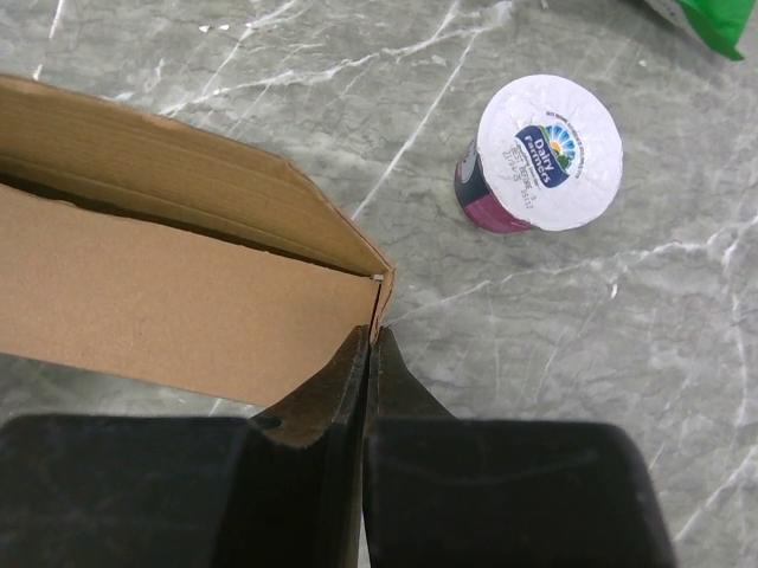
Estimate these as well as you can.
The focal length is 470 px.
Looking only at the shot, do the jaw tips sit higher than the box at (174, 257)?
No.

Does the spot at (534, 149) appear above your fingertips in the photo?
Yes.

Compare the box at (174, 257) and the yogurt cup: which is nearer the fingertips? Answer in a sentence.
I'd say the box.

